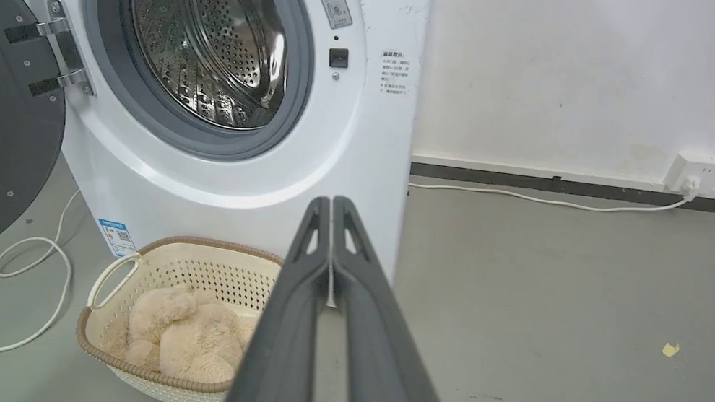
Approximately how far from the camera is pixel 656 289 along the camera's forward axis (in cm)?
78.1

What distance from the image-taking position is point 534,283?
0.789 m

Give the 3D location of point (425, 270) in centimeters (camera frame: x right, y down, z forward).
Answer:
(14.7, 15.1, 80.8)

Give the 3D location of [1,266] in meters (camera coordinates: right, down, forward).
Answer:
(-0.837, 0.158, 0.746)

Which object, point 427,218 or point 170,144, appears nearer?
point 170,144

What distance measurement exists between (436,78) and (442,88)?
3.1 centimetres

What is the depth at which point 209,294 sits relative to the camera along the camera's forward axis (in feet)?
2.184

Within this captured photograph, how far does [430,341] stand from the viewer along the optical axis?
0.670m

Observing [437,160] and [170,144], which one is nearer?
[170,144]

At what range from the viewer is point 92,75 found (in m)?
0.498

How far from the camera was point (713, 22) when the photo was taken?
0.749 m

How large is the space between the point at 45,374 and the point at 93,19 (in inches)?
23.40

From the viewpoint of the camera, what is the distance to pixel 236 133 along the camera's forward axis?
20.80 inches

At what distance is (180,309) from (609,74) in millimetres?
1014

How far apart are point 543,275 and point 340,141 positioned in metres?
0.587

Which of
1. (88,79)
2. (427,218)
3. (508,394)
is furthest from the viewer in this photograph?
(427,218)

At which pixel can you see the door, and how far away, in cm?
(17, 117), 43.6 cm

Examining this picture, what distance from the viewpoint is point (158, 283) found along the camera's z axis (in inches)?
25.03
